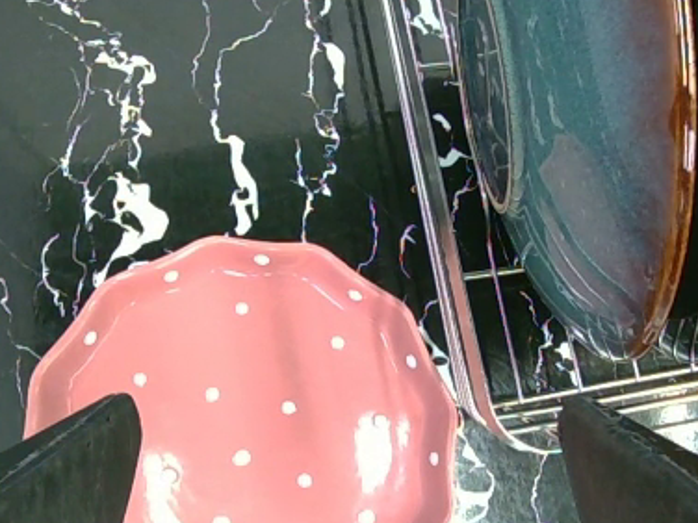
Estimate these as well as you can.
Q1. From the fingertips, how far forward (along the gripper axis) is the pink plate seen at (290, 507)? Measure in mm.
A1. 70

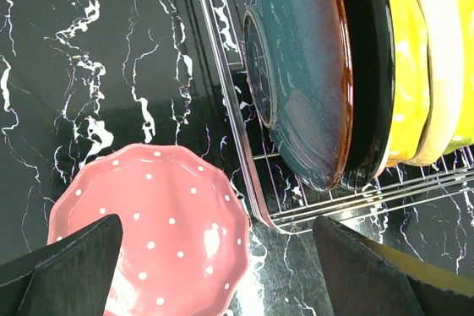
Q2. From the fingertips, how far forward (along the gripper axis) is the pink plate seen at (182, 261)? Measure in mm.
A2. 72

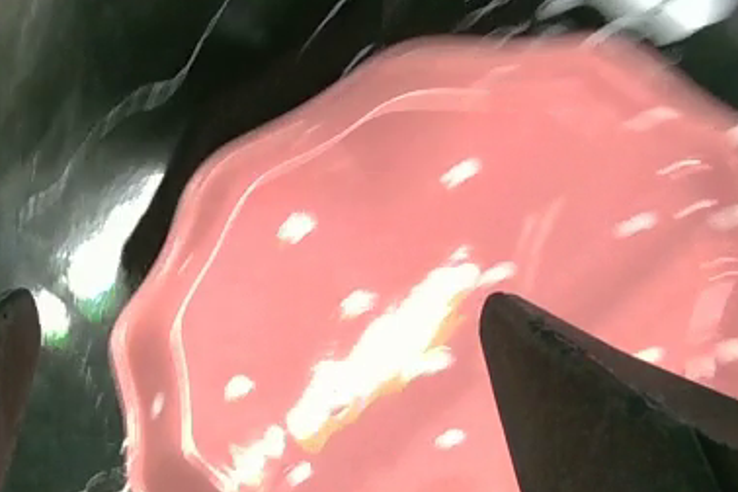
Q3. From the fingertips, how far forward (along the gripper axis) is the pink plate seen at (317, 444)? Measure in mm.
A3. 15

